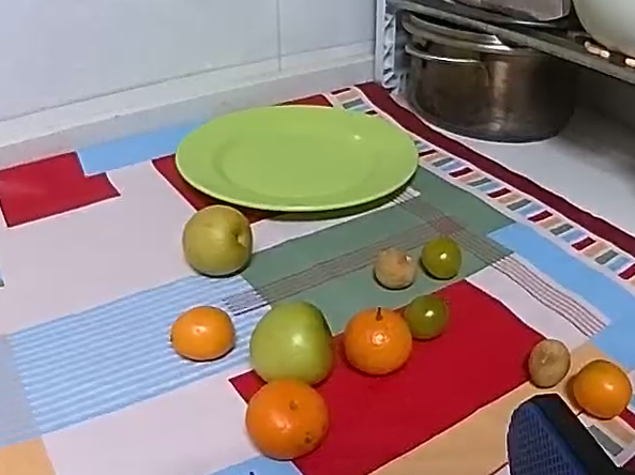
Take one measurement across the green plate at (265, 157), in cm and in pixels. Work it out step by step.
Real size ≈ 22.0 cm
Opposite edges: (176, 158), (417, 158)
Size in the image = 417 − 176 = 241 px
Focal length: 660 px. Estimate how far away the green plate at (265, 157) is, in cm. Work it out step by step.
Distance from the camera = focal length × real size ÷ size in the image = 660 × 22.0 ÷ 241 = 60.2 cm
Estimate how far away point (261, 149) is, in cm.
63.8
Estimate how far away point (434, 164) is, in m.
0.607
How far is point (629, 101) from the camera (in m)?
0.674
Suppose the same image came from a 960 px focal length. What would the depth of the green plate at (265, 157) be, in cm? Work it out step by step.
Distance from the camera = focal length × real size ÷ size in the image = 960 × 22.0 ÷ 241 = 87.6 cm
